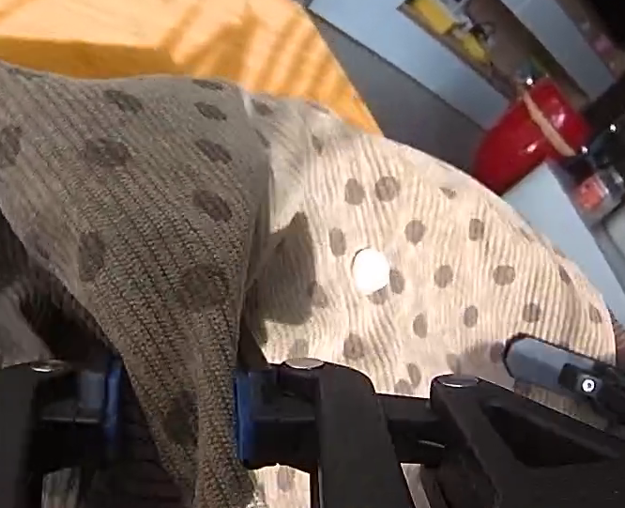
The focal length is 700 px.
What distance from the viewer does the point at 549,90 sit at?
81.66 inches

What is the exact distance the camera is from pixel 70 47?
308mm

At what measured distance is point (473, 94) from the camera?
3.356 meters

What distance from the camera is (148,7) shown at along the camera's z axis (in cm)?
39.8

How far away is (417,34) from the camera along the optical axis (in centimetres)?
287.9

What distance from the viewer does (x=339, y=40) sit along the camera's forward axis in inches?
101.86

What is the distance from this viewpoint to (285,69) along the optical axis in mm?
499

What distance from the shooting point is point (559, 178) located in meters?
1.942

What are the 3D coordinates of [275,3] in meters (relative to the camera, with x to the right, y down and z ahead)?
(-0.028, -0.213, 0.576)

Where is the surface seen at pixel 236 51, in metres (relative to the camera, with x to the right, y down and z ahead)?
(-0.049, -0.134, 0.452)

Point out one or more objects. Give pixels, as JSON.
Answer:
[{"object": "brown ribbed cardigan", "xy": [132, 220]}]
